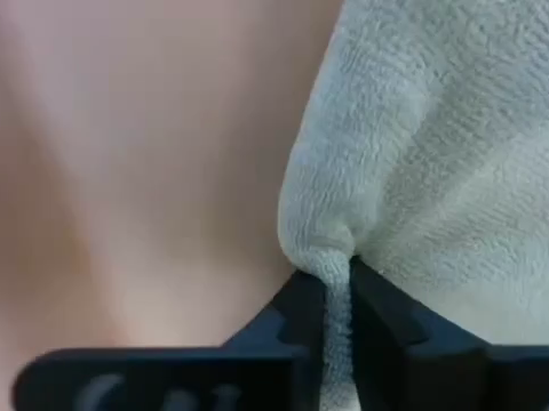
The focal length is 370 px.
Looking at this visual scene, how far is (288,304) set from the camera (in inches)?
2.92

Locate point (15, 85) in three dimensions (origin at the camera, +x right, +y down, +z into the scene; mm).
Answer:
(-48, -22, 71)

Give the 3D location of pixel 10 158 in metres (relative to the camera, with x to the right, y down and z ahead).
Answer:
(-0.052, -0.009, 0.076)

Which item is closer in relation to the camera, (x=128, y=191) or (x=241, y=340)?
(x=241, y=340)

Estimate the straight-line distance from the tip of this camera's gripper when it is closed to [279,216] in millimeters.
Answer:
28

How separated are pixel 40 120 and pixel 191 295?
0.173ft

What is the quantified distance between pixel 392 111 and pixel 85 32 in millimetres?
67

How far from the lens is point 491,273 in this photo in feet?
0.345

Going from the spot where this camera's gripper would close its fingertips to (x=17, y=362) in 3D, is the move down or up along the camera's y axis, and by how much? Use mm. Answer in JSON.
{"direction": "down", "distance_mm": 19}

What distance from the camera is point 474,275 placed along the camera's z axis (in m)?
0.105

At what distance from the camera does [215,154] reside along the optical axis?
86 millimetres

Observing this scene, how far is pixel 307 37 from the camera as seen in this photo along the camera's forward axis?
0.264ft

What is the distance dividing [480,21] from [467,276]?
68 millimetres

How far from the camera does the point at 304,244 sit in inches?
3.56

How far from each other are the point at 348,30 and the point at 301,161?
0.032m

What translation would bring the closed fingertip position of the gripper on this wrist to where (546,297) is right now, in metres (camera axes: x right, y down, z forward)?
(0.069, 0.009, 0.002)

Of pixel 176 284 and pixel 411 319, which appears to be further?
pixel 176 284

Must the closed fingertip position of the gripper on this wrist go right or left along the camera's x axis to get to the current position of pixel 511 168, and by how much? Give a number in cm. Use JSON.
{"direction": "right", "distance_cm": 4.8}

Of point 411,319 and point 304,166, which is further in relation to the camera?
point 304,166

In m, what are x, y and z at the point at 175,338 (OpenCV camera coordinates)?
(-0.027, 0.037, 0.103)

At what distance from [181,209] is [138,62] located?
33 millimetres

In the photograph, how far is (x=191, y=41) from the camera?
0.075 metres

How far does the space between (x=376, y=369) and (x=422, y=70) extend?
0.069 meters

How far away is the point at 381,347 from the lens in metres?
0.066

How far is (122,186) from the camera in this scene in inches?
3.28
